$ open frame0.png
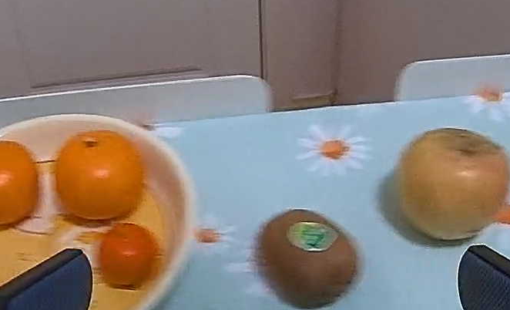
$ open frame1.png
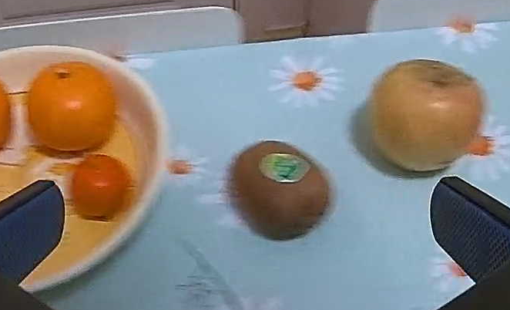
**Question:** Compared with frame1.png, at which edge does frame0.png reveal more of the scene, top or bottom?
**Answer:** top

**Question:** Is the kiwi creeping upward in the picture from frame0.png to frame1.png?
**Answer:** yes

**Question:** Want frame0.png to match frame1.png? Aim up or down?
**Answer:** down

